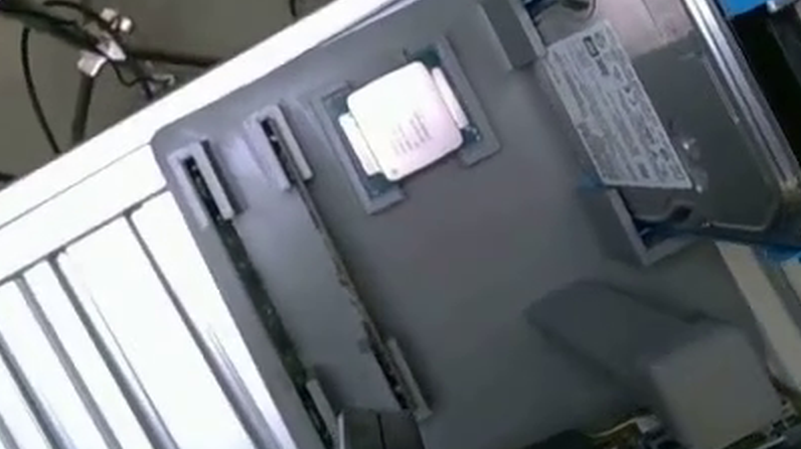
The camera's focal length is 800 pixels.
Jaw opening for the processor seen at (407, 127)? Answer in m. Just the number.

0.050

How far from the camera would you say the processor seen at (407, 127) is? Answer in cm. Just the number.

34.0

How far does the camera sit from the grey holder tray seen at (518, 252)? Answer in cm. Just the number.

35.2

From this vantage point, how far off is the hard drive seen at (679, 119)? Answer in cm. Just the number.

24.5

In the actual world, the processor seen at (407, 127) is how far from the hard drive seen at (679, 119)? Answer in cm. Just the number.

12.0

